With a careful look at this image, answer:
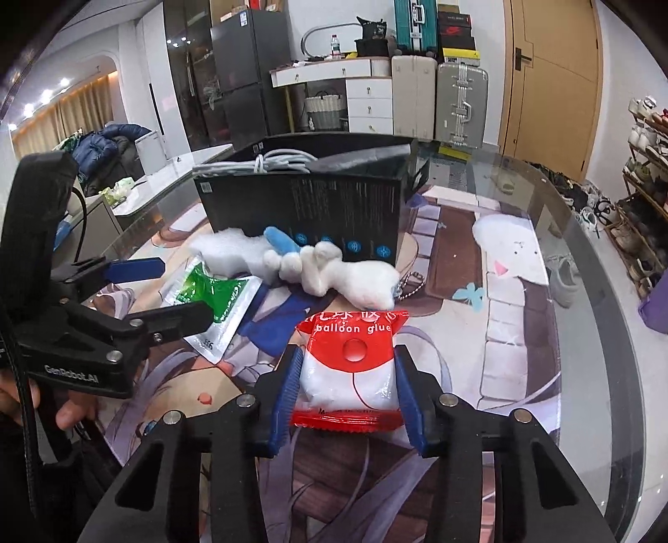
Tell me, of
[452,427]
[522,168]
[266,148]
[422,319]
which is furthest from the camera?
[522,168]

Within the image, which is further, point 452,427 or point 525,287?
point 525,287

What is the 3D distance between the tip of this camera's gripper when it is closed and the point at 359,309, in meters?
0.046

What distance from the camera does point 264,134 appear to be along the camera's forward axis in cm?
191.1

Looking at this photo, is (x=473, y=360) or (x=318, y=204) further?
(x=318, y=204)

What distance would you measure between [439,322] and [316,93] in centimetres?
256.0

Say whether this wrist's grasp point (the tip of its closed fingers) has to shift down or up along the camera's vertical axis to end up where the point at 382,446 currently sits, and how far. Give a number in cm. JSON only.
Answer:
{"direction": "down", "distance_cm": 4.1}

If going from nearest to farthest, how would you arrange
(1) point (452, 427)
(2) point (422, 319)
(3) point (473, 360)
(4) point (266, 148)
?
(1) point (452, 427) → (3) point (473, 360) → (2) point (422, 319) → (4) point (266, 148)

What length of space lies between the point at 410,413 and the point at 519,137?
2468mm

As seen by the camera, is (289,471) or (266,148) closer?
(289,471)

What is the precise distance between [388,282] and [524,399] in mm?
114

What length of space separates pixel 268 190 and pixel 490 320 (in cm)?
18.1

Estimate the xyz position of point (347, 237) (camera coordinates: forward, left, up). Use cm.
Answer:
(18.0, -0.1, 3.7)

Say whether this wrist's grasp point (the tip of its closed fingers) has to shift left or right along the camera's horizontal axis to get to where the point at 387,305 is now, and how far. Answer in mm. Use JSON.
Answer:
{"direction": "right", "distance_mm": 24}

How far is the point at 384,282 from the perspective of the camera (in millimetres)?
157

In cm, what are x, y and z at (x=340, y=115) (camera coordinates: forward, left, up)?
(170.1, 5.3, 137.7)

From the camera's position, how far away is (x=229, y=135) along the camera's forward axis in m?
2.018

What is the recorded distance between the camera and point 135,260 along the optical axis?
0.164 metres

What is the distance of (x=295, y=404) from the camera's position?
105 mm

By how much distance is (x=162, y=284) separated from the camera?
200 millimetres

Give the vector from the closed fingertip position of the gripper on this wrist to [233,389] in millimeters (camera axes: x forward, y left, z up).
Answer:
(4, 68, -22)

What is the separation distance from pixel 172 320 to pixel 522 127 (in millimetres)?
2499

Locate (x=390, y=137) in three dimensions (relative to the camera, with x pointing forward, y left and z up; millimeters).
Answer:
(217, -43, 149)

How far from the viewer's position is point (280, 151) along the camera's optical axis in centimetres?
19.2

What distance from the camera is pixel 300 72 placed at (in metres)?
1.426

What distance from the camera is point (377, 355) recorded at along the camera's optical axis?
4.47 inches

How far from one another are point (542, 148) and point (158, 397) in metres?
2.636
